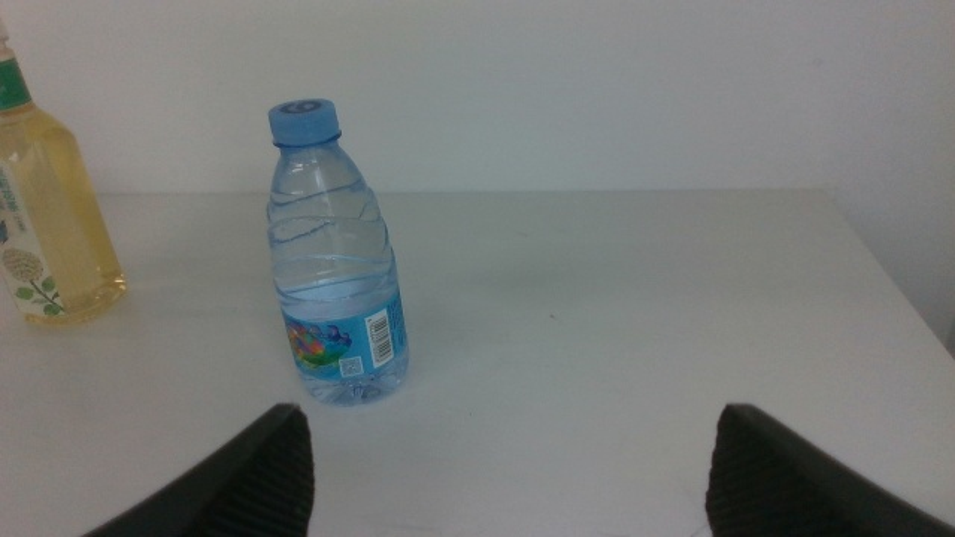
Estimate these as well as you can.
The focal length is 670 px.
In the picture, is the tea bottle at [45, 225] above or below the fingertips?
above
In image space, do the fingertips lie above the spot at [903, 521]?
yes
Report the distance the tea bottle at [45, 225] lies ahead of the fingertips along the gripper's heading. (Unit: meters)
0.329 meters
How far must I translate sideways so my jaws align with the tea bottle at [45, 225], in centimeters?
29.3 centimeters to the left
